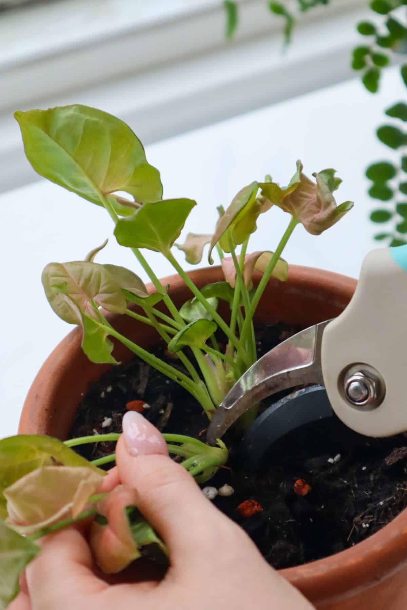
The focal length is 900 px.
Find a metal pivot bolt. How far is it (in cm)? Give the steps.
Position in the image: (363, 388)
Edges: (345, 375), (381, 401)
Size in pixels = √((381 - 345)² + (401 - 375)²) = 44 px
Real size ≈ 1.4 cm
Depth = focal length × real size / size in pixels = 900 × 1.4 / 44 = 28.6 cm
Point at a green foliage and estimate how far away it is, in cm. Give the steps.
Position in the image: (88, 153)
Edges: (14, 115), (161, 187)
Size in pixels = √((161 - 14)² + (187 - 115)²) = 164 px
Real size ≈ 5.8 cm
Depth = focal length × real size / size in pixels = 900 × 5.8 / 164 = 31.8 cm
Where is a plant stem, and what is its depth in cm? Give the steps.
Position in the image: (267, 277)
Edges: (240, 340), (293, 216)
Size in pixels = √((293 - 240)² + (340 - 216)²) = 135 px
Real size ≈ 5.2 cm
Depth = focal length × real size / size in pixels = 900 × 5.2 / 135 = 34.7 cm
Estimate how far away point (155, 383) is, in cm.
39.1
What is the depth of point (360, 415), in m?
0.301
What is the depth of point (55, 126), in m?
0.308
